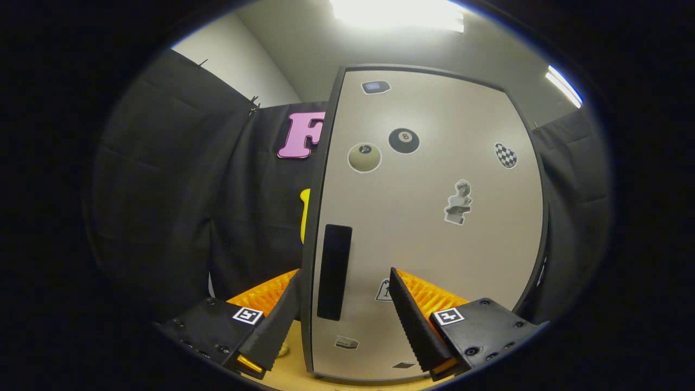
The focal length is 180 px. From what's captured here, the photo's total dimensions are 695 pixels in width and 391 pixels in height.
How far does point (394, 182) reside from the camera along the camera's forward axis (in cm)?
18.9

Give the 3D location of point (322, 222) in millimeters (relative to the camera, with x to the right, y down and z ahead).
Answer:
(-29, 29, 189)

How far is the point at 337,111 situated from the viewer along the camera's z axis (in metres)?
0.217

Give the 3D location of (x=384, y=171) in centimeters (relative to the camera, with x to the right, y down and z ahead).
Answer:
(4.1, -3.7, 19.3)

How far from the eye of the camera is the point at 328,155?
205 millimetres

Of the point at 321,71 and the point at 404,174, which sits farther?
the point at 321,71

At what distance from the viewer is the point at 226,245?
69.3 cm

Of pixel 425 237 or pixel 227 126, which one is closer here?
pixel 425 237

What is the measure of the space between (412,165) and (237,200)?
83.5 cm

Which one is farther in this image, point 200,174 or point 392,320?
point 200,174

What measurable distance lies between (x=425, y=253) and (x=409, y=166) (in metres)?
0.114

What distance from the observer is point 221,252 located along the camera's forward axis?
0.687 metres

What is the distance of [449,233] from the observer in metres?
0.169

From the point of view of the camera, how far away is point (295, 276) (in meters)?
0.125

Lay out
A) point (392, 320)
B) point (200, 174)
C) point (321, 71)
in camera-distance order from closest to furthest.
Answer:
point (392, 320) < point (200, 174) < point (321, 71)

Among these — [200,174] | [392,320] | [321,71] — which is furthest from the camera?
[321,71]

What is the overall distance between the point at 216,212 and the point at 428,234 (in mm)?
983

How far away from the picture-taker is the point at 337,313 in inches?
6.41

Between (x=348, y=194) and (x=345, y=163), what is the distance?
0.043 meters

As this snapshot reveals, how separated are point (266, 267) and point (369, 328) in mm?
653

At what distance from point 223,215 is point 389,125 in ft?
2.975

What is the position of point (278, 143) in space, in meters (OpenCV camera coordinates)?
(-0.320, -0.296, 0.711)

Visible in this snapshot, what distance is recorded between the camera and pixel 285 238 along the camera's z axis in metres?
0.633
